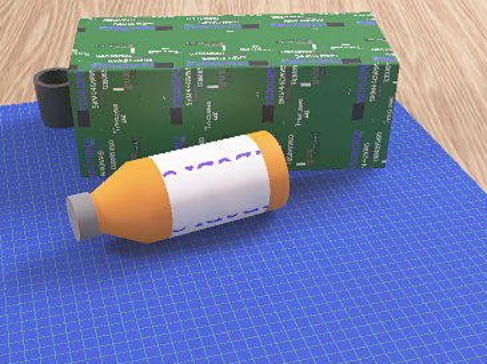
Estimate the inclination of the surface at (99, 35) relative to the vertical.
90 deg.
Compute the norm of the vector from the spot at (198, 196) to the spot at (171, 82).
9.8cm.
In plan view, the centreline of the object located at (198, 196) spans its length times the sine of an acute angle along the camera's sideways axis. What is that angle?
64 deg.
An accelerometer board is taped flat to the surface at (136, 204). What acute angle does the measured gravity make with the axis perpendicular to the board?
61 deg.
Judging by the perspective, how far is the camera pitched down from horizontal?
33 deg.
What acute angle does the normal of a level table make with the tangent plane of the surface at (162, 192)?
41 deg.
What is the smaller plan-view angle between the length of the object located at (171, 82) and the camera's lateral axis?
4 deg.
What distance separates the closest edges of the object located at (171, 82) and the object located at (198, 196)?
1.5cm.
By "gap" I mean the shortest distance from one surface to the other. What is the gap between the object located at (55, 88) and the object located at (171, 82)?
0.5cm.
